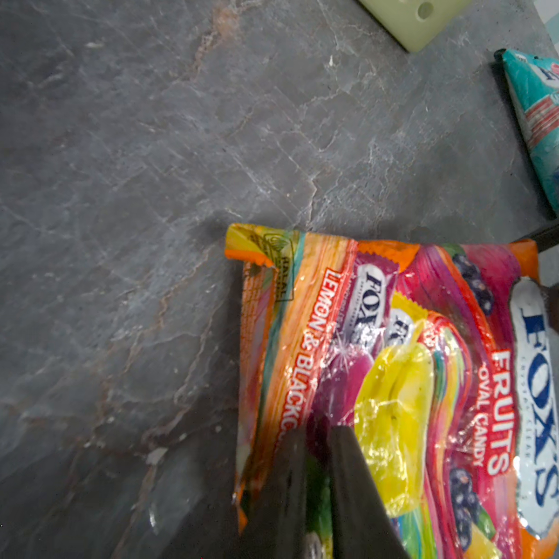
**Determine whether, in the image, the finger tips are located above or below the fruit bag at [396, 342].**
Below.

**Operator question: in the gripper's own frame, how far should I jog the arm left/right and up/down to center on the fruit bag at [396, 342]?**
2.7 cm to the right / 2.4 cm up.

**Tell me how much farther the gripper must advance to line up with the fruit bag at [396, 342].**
1.7 cm.

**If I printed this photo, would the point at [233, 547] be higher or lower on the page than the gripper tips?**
Lower.

